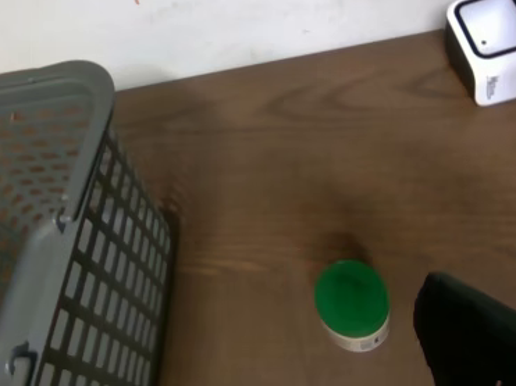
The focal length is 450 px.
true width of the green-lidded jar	6.5cm
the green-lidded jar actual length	9.2cm
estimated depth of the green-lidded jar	41.6cm
